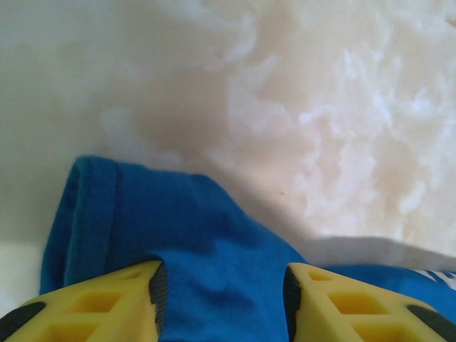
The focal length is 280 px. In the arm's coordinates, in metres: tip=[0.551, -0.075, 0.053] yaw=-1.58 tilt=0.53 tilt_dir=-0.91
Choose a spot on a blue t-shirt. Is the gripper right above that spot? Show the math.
Blue t-shirt: at (179, 221)
Spot straight below the gripper: (211, 260)
Error right in the image ≈ -0.013 m
Error up in the image ≈ 0.017 m
Image right, in the arm's axes = (cos(yaw), sin(yaw)) = (cos(-1.58), sin(-1.58)) = (-0.009, -1.000)
Image up, in the arm's axes = (-sin(yaw), cos(yaw)) = (1.000, -0.009)
Move = error right × image right + error up × image up = -0.013 × (-0.009, -1.000) + 0.017 × (1.000, -0.009) = (0.017, 0.013) m
New position = tip + move = (0.551, -0.075) + (0.017, 0.013) = (0.568, -0.062) m
Distance to move = √(0.017² + 0.013²) = 0.021 m
Lined up (within 0.02 m)? 0.021 ≥ 0.02, so no
